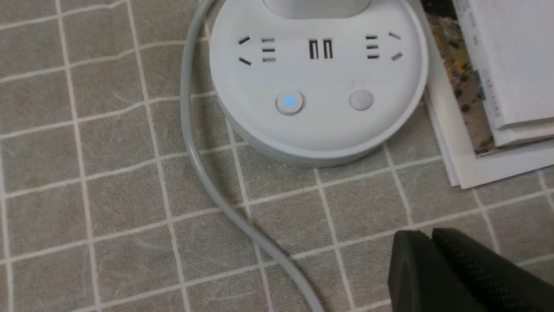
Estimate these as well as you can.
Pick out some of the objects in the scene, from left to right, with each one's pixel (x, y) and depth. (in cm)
- white round power strip: [312, 92], 22.7 cm
- magazine: [441, 16], 26.7 cm
- white book: [459, 129], 25.2 cm
- white book: [510, 43], 23.0 cm

